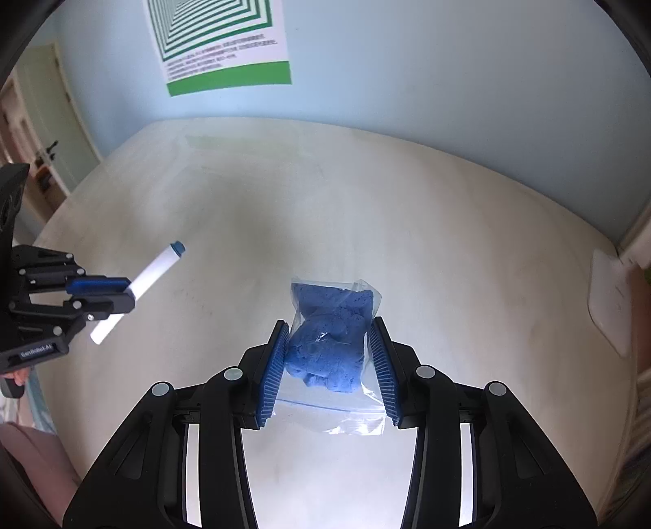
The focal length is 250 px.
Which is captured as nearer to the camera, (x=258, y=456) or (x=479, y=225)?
(x=258, y=456)

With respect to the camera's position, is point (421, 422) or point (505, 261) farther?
point (505, 261)

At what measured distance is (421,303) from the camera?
20.3cm

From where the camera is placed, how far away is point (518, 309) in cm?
18.7

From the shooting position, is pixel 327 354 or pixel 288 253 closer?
pixel 327 354

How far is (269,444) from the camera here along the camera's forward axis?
0.146 metres

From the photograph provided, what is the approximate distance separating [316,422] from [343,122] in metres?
0.439

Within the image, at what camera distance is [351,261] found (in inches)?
9.11

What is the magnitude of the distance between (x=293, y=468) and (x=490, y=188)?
391 millimetres

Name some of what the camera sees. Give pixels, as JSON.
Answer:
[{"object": "clear plastic bag", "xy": [331, 338]}]

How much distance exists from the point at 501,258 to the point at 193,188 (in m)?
0.416

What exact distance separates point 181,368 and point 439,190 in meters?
0.346

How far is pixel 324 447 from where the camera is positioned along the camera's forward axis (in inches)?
5.69

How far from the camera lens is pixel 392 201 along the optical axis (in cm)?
27.4

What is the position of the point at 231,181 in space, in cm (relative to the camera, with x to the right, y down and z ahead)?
(-13.5, -12.2, 31.9)

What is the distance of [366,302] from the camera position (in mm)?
122

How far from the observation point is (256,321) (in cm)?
20.4

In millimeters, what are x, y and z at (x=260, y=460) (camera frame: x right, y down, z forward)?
(-49, 142, 139)
